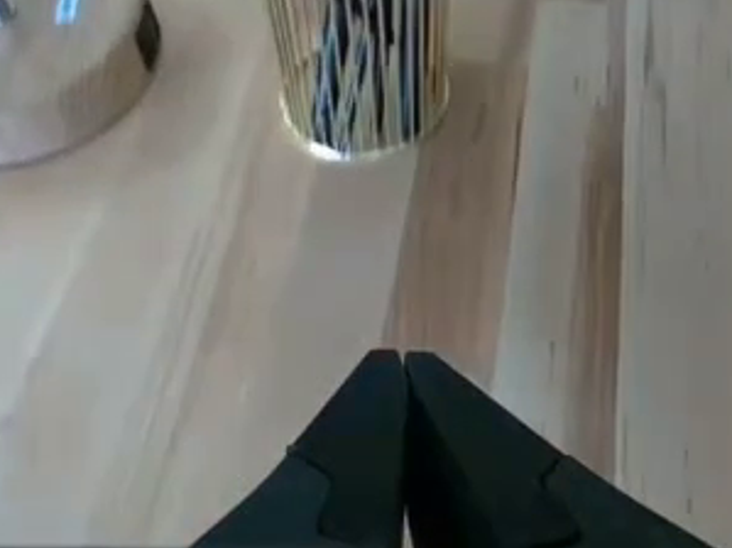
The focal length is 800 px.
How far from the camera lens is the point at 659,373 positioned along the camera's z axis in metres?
0.291

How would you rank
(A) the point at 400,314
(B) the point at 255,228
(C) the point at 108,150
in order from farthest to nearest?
(C) the point at 108,150 > (B) the point at 255,228 > (A) the point at 400,314

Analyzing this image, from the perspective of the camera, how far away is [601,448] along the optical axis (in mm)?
279

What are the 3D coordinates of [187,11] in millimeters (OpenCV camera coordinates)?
(-96, -141, 419)

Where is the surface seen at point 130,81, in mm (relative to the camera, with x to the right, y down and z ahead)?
(-113, -92, 374)

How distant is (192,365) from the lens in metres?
0.306

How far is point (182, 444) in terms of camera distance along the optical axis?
289 mm

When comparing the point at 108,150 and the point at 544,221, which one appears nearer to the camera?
the point at 544,221

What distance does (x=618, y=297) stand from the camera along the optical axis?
30.9 centimetres

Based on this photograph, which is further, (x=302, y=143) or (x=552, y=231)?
(x=302, y=143)

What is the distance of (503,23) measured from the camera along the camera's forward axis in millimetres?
395

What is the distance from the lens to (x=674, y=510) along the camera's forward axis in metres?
0.266

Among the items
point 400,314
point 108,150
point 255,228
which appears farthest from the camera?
point 108,150

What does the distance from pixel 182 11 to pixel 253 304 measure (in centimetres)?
19.1

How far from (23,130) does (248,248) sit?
0.118 metres

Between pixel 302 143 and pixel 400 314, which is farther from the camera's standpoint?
pixel 302 143

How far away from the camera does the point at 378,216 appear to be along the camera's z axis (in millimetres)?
338

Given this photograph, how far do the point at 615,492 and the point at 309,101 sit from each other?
0.290 metres

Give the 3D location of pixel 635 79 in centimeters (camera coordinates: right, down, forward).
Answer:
(12.5, -9.0, 36.9)

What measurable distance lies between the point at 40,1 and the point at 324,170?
16.7 cm

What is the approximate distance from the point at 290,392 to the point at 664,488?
13.5 centimetres

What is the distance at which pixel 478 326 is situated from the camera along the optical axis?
12.09 inches
